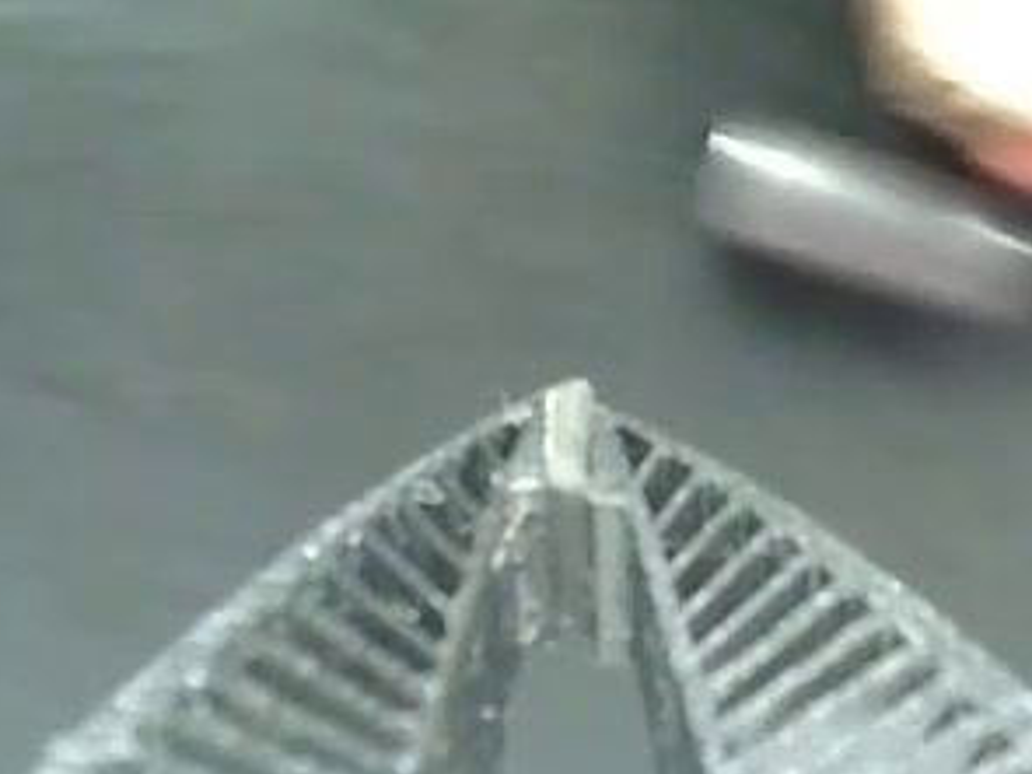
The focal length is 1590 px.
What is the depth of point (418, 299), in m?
0.19
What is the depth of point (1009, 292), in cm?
19.7
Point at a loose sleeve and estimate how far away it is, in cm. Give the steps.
Position in the image: (869, 215)
Endpoints: (851, 288), (894, 159)
Span in pixels = sqrt((894 - 851)^2 + (288 - 159)^2) = 136 px
True span ≈ 1.7 cm
Distance = focal length * true span / span in pixels = 1590 * 1.7 / 136 = 19.9 cm
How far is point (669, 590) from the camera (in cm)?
10.6
